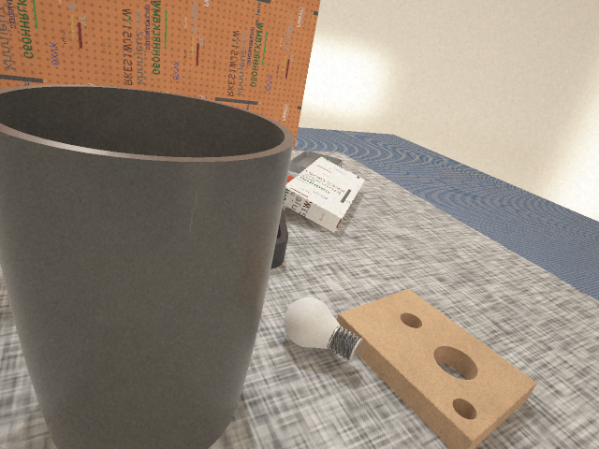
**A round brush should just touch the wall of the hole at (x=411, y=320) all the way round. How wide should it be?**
16 millimetres.

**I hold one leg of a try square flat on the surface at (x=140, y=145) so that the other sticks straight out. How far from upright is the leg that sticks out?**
90°.

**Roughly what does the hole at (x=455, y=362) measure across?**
28 millimetres.

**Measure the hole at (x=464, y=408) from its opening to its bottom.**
9 millimetres.

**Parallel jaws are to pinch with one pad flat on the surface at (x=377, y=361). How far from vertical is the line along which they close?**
90°.

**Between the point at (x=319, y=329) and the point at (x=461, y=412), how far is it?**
95 millimetres.

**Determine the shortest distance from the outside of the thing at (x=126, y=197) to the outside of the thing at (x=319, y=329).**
34 millimetres.

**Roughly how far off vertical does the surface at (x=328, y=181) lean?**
76°.

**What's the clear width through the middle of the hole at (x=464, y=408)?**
13 millimetres.

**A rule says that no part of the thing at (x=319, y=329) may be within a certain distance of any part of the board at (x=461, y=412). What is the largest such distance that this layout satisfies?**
6 millimetres.

